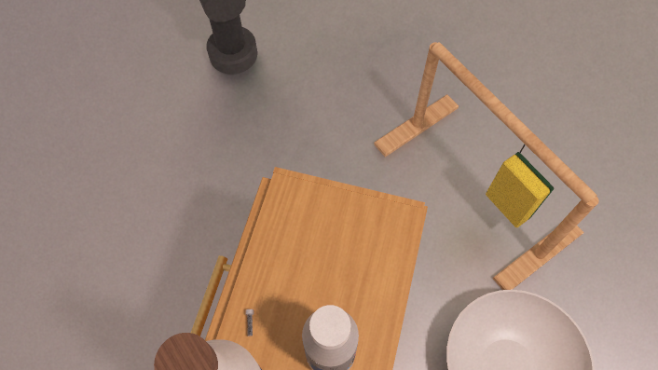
Need to know the nearer one: the bowl seen at column 520, row 360 or the bottle seen at column 330, row 341.
The bottle
Which is at a greater distance from the camera, the spot at column 251, row 192 or the sponge seen at column 518, row 189?
The spot at column 251, row 192
In terms of distance to the camera, which is greater: the spot at column 616, row 70 or the spot at column 533, row 205?
The spot at column 616, row 70
Where along the depth axis is the spot at column 406, row 125, counting from the camera? Roughly is fine.
997 millimeters
What's the distance to the spot at column 383, row 147 from the camera position? Roughly is fine.
978 millimeters
Estimate depth: the spot at column 37, row 295. Roughly is fine.
884 millimeters
